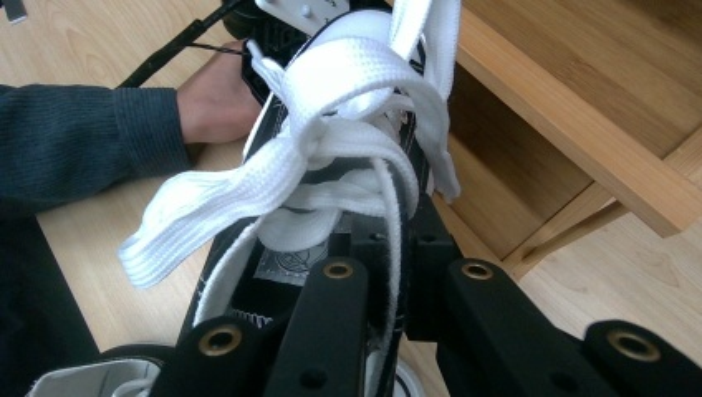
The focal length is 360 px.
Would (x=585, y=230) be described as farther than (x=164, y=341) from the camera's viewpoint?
No

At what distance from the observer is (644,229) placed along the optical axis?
322 mm

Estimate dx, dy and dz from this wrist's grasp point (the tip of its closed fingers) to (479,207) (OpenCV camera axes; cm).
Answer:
(11.0, 0.2, 22.0)

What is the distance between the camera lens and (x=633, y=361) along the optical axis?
0.170 feet

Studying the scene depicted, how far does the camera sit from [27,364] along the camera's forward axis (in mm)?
309

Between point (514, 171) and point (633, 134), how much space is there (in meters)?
0.20

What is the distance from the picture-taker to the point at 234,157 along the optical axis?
0.37m

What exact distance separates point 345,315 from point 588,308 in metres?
0.32

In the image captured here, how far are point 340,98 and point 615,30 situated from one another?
17.2 cm

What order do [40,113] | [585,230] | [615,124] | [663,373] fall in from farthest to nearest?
[40,113] → [585,230] → [615,124] → [663,373]

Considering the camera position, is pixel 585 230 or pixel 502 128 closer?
pixel 585 230

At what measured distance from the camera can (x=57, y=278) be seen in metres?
0.33

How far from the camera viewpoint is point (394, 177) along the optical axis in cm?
9.2

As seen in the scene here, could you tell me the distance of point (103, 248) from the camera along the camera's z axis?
1.103ft

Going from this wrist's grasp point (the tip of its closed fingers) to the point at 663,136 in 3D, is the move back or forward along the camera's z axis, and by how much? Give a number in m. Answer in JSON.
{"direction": "forward", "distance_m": 0.036}

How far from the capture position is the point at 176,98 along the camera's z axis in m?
0.31

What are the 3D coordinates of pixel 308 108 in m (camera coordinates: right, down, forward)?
(-0.009, -0.019, 0.078)

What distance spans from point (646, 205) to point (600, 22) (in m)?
0.10

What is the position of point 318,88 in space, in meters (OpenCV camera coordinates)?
(-0.007, -0.024, 0.078)

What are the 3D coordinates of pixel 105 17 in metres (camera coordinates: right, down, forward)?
(-0.309, -0.228, 0.450)

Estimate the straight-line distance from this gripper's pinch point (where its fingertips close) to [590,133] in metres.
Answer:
0.10

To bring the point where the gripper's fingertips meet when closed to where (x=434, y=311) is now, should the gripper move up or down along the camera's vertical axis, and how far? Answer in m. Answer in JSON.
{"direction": "down", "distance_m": 0.019}

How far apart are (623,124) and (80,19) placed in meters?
0.58

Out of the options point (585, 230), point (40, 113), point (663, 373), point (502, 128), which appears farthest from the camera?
point (502, 128)

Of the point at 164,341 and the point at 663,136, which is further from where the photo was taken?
the point at 164,341

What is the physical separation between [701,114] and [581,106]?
0.05m

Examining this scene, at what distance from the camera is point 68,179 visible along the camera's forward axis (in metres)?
0.29
